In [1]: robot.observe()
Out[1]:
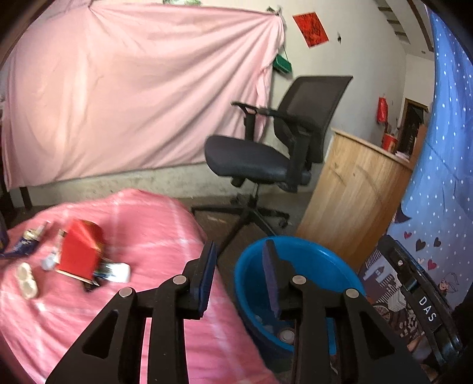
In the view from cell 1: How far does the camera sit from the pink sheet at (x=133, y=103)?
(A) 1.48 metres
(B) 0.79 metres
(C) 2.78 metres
B
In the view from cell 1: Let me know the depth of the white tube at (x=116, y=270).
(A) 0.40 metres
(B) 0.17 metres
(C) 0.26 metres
B
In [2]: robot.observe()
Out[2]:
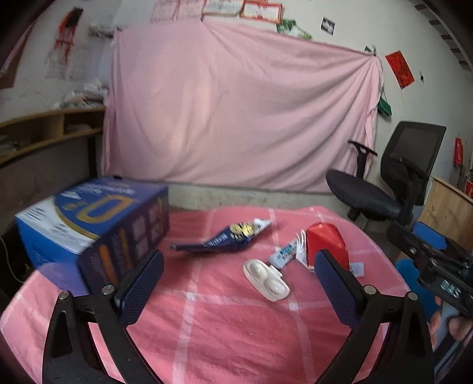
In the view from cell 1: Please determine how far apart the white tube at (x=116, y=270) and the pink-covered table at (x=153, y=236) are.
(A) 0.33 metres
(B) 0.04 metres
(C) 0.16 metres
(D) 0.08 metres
D
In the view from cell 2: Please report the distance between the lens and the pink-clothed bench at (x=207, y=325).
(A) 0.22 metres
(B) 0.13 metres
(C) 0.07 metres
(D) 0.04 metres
B
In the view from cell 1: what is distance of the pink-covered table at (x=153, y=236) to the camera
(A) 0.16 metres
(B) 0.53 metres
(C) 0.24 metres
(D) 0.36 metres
C
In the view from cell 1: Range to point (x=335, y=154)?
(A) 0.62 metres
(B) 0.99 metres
A
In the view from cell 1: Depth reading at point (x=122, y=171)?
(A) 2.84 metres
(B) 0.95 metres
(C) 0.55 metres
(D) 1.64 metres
B
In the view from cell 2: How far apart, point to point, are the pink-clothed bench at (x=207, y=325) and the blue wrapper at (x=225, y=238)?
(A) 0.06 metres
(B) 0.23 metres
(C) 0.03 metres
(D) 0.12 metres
D
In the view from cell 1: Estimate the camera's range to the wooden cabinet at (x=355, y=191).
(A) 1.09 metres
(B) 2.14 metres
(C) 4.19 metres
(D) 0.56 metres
D
